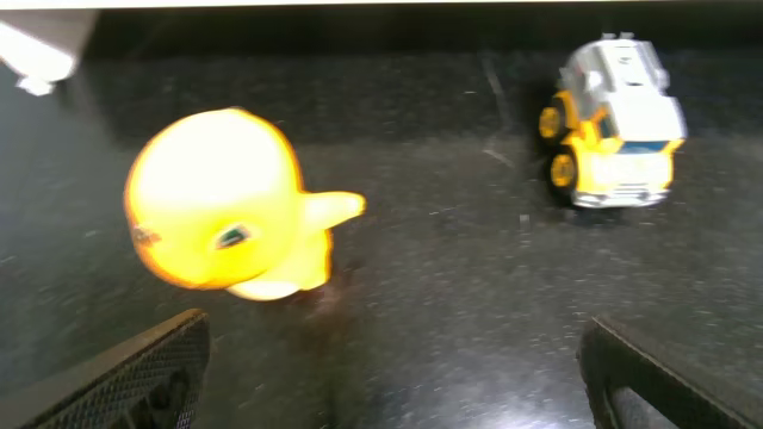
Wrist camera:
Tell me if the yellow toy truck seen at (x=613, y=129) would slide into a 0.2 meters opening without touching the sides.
yes
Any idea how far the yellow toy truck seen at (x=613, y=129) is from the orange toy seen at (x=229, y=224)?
0.225 meters
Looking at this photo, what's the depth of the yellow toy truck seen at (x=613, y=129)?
0.232 meters
